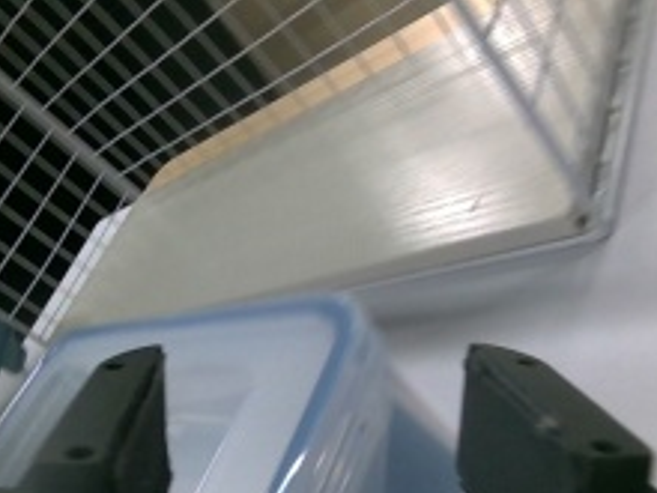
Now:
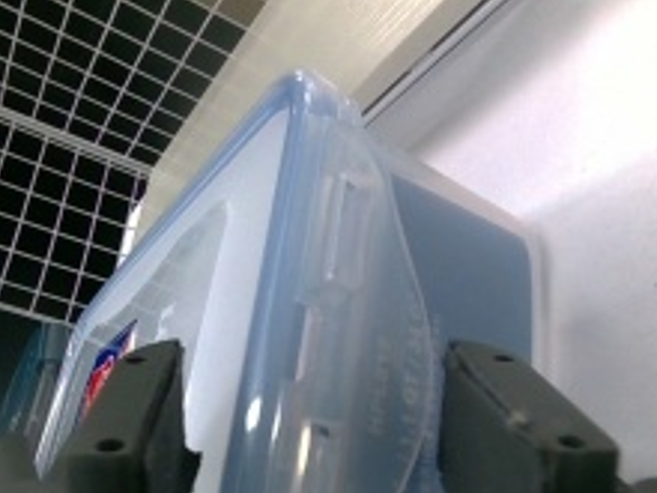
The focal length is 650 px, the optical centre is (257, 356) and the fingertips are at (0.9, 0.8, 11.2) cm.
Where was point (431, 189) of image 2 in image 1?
[416, 417]
